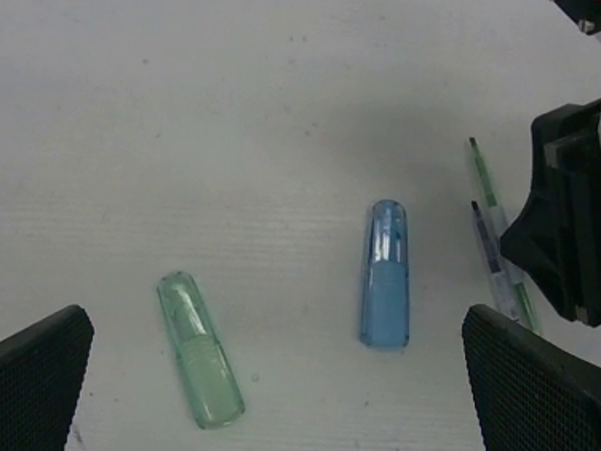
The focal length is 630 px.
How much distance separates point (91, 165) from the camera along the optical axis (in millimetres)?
344

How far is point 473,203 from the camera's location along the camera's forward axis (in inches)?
14.80

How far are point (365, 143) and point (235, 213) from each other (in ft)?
0.290

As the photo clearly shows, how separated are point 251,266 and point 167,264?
0.153 feet

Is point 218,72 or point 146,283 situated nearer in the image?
point 146,283

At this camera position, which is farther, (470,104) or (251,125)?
(470,104)

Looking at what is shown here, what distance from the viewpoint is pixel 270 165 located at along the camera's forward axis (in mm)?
361

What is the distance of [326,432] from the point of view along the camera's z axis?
342mm

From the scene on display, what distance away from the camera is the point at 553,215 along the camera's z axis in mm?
274

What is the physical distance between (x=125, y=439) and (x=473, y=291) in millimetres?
214

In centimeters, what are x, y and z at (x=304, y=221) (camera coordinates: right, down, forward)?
(0.2, -0.2, 35.9)

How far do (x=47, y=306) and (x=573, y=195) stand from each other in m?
0.261

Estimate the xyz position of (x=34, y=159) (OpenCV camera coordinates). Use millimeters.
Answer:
(-144, -36, 339)

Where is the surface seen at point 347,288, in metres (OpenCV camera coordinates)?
(0.027, 0.036, 0.357)

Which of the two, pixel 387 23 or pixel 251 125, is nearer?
pixel 251 125

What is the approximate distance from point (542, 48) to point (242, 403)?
0.957 ft

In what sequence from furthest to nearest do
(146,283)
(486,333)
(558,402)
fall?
(146,283) → (486,333) → (558,402)

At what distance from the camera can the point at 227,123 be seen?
1.184 feet

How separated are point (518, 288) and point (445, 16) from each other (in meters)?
0.176

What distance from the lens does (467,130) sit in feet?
1.268

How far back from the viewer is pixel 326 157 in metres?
0.368

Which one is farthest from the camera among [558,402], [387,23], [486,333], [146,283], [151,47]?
[387,23]

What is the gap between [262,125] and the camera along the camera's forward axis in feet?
1.196
